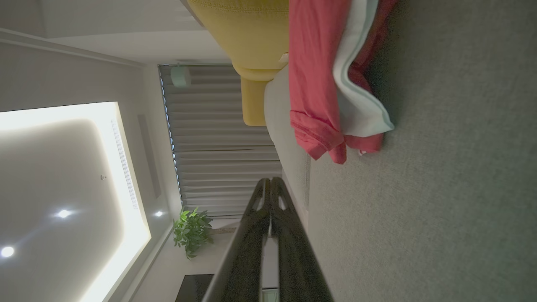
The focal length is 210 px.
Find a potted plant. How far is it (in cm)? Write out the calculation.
Location: (193, 227)
Edge pixels: (192, 211), (194, 257)
Size in the image = sqrt((194 - 192)**2 + (257 - 211)**2) = 46 px
Physical size ~ 77.0 cm
Depth = focal length * physical size / size in the image = 210 * 77.0 / 46 = 351.5 cm
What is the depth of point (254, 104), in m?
2.873
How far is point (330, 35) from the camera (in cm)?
15.0
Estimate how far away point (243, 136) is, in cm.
392.3
